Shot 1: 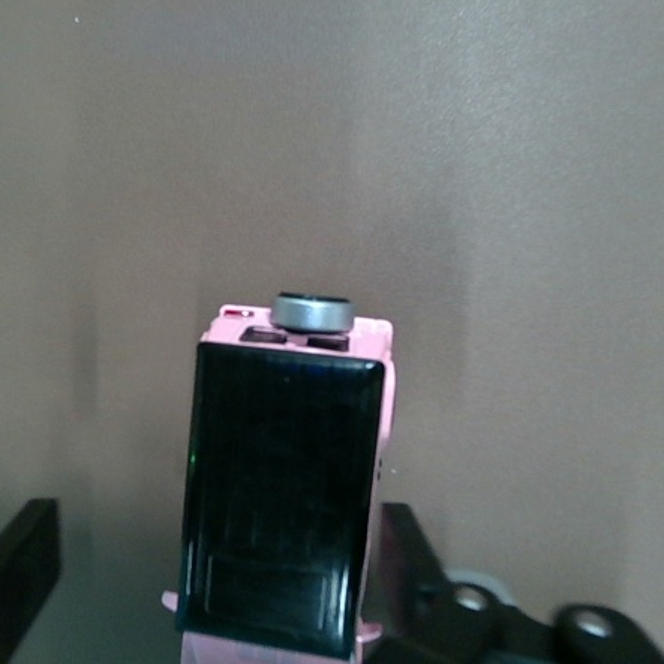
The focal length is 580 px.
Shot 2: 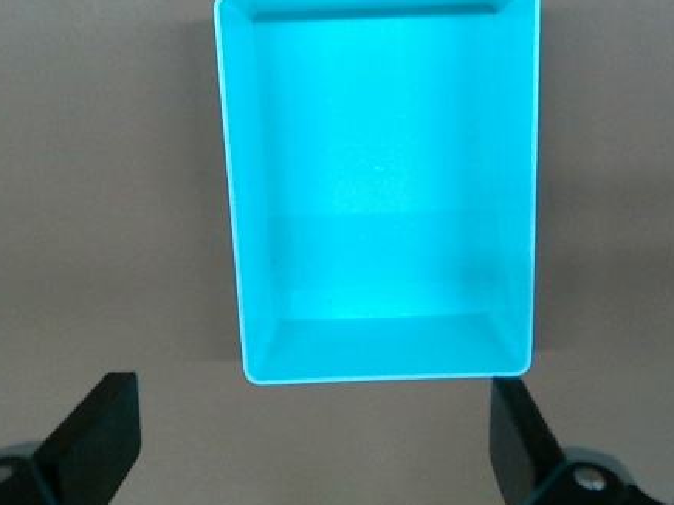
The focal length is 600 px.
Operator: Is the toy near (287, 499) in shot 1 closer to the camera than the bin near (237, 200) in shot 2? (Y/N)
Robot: Y
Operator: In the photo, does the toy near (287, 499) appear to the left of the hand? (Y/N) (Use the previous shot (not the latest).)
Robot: N
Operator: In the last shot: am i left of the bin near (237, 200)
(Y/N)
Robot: N
